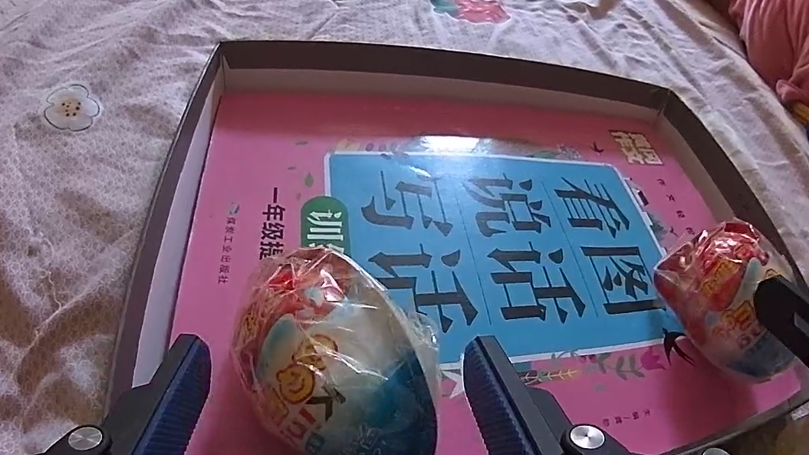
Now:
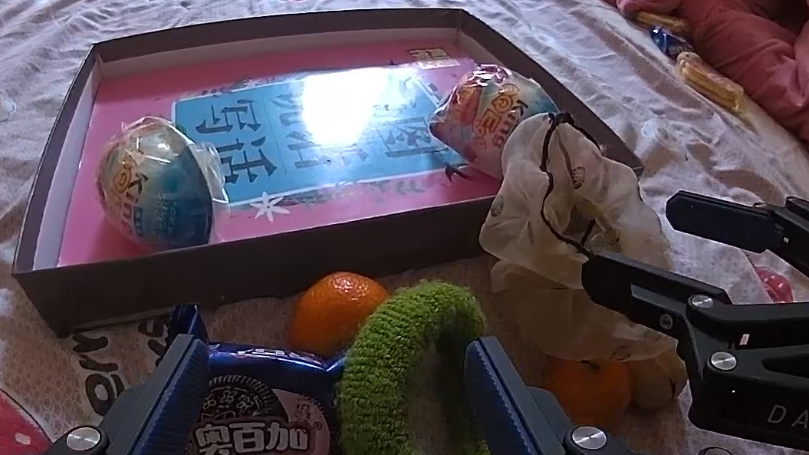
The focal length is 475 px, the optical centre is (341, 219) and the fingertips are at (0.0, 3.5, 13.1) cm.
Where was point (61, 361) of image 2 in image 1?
out of view
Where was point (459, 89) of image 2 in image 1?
[715, 256]
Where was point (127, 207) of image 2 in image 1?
[299, 427]
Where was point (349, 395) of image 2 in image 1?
out of view
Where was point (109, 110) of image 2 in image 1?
[234, 145]
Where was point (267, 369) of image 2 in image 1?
out of view
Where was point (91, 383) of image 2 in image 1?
out of view
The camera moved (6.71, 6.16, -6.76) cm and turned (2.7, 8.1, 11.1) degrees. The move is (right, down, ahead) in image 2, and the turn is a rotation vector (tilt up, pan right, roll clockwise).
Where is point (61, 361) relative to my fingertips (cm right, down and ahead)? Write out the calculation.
Match in image 1: out of view, so can't triangulate
Depth by eye ≈ 15.4 cm
Right of the camera ≈ -10.8 cm
Down from the camera ≈ 5.4 cm
From the fingertips = (right, down, depth) - fingertips = (-10.8, 5.4, 15.4) - (0.0, 3.5, 13.1) = (-10.8, 1.9, 2.3) cm
Would the fingertips close on that exact spot? no
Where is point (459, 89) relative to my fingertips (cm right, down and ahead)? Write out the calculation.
Match in image 1: (715, 256)
Lens distortion: too large to triangulate
Depth by eye ≈ 23.0 cm
Right of the camera ≈ 6.0 cm
Down from the camera ≈ -6.6 cm
From the fingertips = (right, down, depth) - fingertips = (6.0, -6.6, 23.0) - (0.0, 3.5, 13.1) = (6.0, -10.1, 9.9) cm
Would the fingertips close on that exact spot? no
